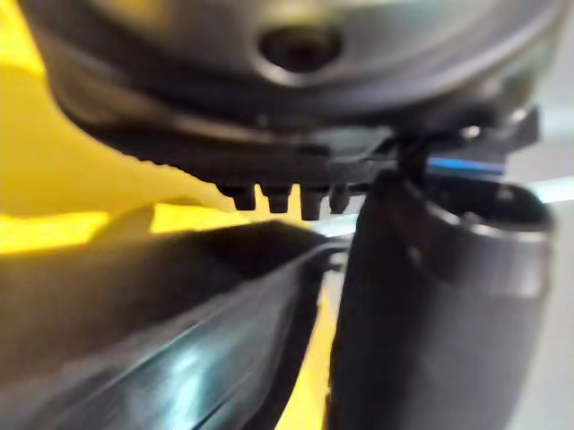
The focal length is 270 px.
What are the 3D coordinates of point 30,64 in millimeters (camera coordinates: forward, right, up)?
(99, -103, 63)

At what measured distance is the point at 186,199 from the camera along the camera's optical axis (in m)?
0.158

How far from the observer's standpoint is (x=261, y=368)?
0.363 ft

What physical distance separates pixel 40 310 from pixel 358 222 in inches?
3.61

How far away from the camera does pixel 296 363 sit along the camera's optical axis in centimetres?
12.2

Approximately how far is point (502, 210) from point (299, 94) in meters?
0.045

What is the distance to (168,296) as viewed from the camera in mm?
89

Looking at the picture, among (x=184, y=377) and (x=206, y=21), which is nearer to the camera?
(x=206, y=21)

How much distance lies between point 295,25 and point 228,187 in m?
0.068

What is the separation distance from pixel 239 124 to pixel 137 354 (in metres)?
0.073

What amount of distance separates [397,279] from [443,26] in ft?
0.140

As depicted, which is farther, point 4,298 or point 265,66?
point 4,298

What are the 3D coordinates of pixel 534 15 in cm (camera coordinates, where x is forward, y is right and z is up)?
(4.0, 3.6, 3.3)

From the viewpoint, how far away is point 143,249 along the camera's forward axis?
101 mm

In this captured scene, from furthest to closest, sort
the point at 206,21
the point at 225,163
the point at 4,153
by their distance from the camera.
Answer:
the point at 4,153 → the point at 225,163 → the point at 206,21

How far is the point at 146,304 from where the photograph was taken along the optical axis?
8.6 cm

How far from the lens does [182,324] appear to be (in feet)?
0.279

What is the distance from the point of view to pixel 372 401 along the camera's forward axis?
0.212 feet

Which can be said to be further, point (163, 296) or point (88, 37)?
point (163, 296)

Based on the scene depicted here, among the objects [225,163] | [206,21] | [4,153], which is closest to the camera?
[206,21]

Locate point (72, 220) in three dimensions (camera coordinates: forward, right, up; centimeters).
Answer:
(11.2, -9.5, 0.4)

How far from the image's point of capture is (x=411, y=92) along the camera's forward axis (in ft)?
0.150

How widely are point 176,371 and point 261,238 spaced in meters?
0.056
